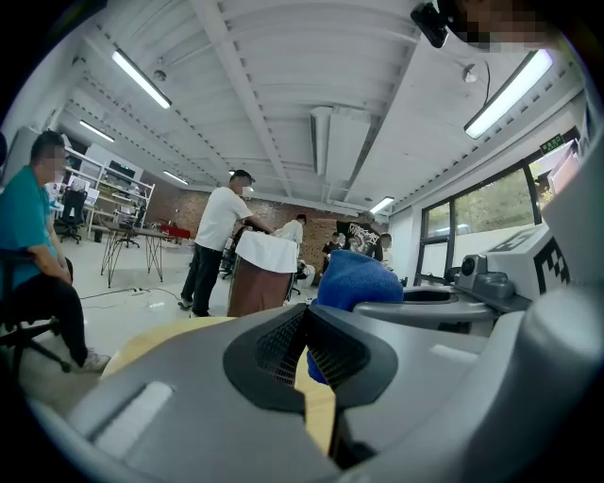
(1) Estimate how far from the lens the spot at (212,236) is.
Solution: about 1.26 m
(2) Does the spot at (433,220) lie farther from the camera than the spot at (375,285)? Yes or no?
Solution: yes
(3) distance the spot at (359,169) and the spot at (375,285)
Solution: about 3.17 m
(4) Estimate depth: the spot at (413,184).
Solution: about 2.61 m
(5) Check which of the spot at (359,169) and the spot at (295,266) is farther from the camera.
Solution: the spot at (359,169)
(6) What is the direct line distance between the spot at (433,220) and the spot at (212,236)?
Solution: about 4.16 m
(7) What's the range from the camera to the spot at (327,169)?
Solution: about 2.49 m
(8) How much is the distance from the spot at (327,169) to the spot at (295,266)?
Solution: about 2.13 m
